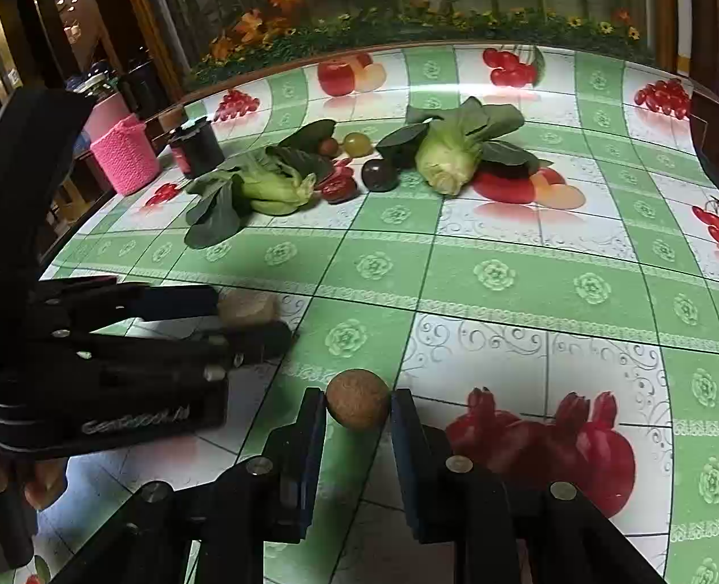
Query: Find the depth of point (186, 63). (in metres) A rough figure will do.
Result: 1.08 m
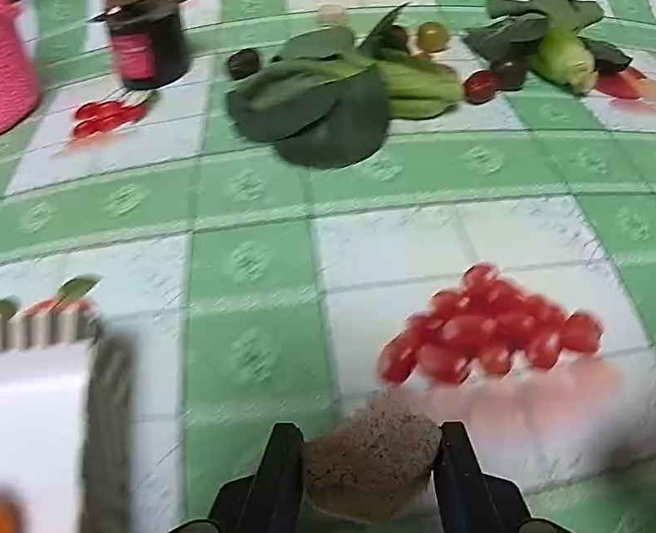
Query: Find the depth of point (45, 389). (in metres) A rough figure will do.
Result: 0.18 m
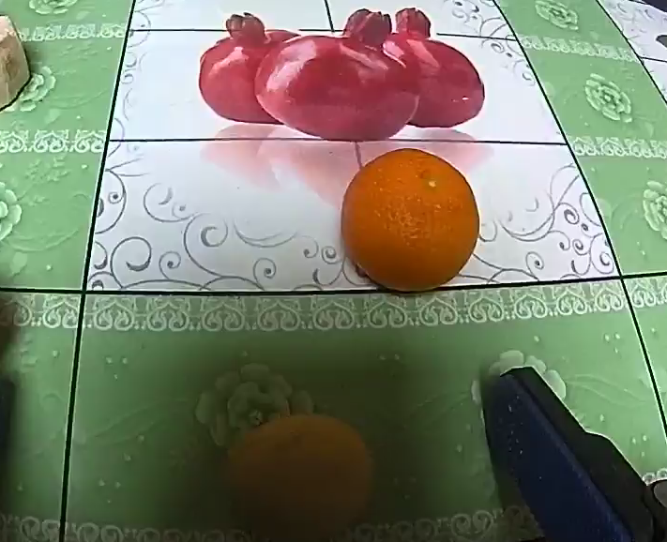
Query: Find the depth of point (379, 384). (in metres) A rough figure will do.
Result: 0.12 m
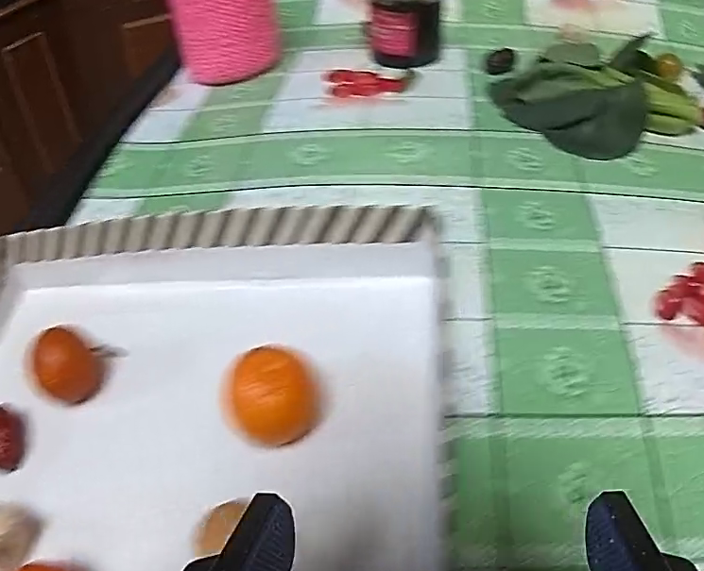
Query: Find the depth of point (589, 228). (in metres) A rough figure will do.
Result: 0.27 m
